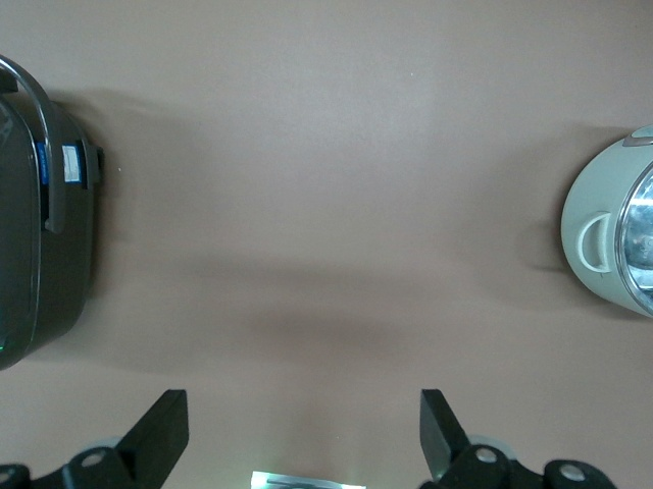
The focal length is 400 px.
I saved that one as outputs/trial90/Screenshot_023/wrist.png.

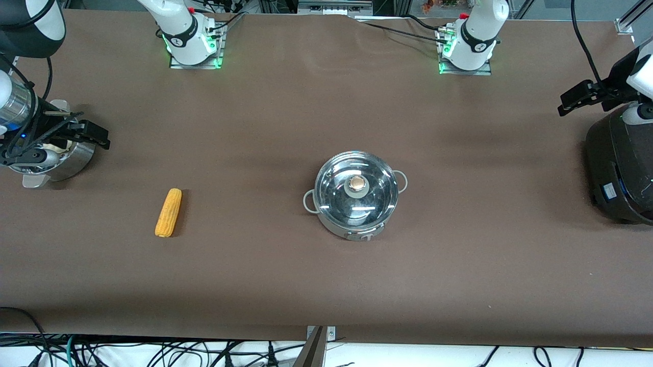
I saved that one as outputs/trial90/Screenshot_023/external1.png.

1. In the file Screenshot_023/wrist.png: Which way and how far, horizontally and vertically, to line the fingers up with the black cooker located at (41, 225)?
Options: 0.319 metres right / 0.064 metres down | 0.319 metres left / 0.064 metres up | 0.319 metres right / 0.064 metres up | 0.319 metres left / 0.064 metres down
0.319 metres left / 0.064 metres up
